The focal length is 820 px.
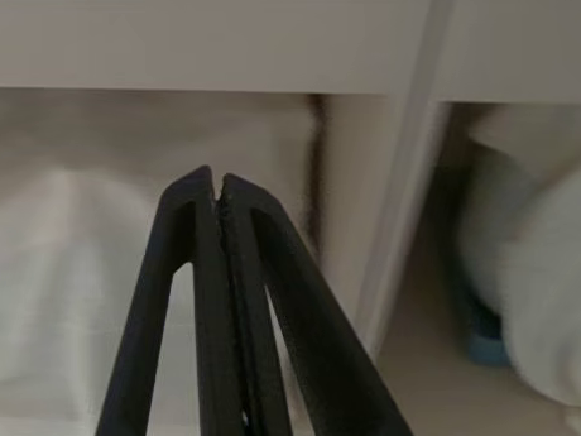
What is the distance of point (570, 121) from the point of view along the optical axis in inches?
28.26

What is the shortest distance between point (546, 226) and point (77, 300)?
0.409m

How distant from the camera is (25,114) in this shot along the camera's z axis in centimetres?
73.2

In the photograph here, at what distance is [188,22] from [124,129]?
0.910 ft

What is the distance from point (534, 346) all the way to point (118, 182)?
41.6 centimetres

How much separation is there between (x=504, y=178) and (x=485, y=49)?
1.093 feet

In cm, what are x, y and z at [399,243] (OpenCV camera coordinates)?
(7.4, 1.7, 60.8)

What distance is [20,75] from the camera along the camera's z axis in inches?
19.00

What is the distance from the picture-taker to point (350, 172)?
64.1 centimetres

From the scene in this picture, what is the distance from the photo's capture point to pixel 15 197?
0.696m

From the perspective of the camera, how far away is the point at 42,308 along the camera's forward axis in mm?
728

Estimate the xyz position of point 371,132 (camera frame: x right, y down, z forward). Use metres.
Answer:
(0.051, -0.058, 0.569)

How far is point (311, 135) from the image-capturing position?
2.589ft

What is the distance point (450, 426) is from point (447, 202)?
0.283 metres

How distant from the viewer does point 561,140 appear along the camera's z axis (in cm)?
73.1

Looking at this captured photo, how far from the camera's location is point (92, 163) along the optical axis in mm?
701

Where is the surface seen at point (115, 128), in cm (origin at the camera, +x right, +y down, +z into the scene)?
(-15.7, -8.1, 72.4)

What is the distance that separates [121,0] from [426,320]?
21.61 inches
